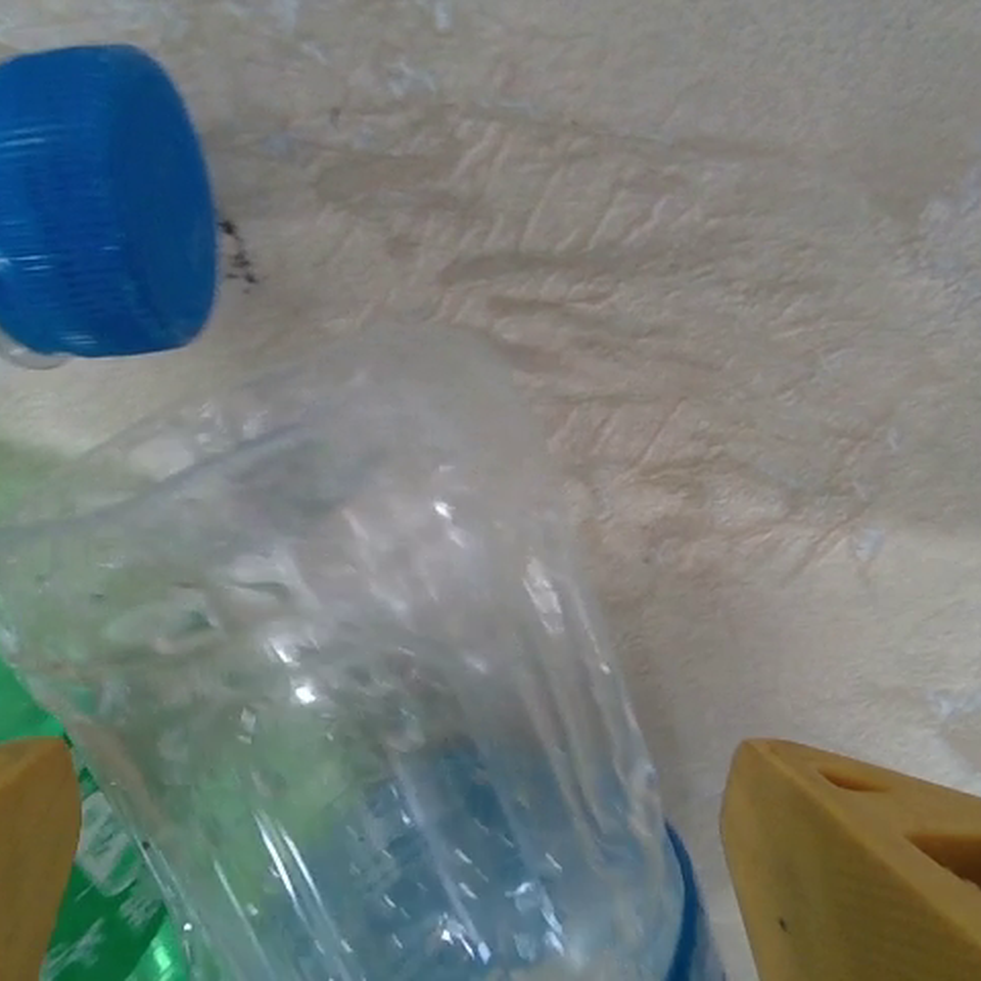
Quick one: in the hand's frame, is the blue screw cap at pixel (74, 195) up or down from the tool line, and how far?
Up by 6.3 centimetres.
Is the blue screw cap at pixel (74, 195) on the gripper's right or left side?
Left.
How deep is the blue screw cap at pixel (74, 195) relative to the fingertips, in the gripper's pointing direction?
1.2 centimetres.
